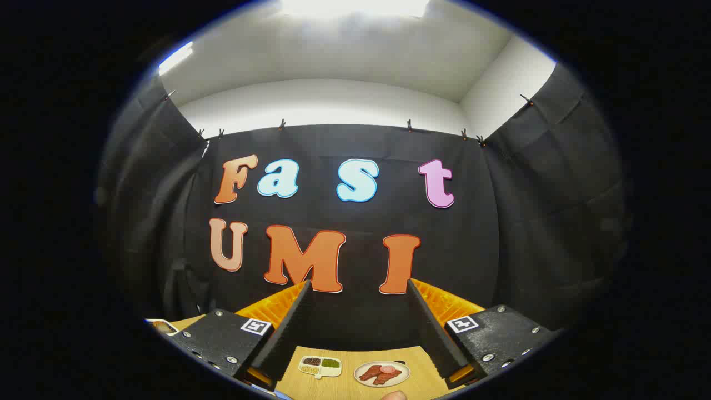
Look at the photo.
The estimated depth of the surface at column 255, row 135 from the camera is 40.7 inches.
In this image, the depth of the surface at column 239, row 289 is roughly 27.4 inches.
The surface at column 376, row 224 lies at roughly 32.3 inches from the camera.
Measured point to point, the surface at column 379, row 223 and the surface at column 484, row 176 are 28.7 inches apart.
The picture puts the surface at column 492, row 274 at a depth of 28.1 inches.
In camera coordinates, the surface at column 484, row 176 has a depth of 35.6 inches.
The distance from the camera to the surface at column 338, row 94 is 52.8 inches.
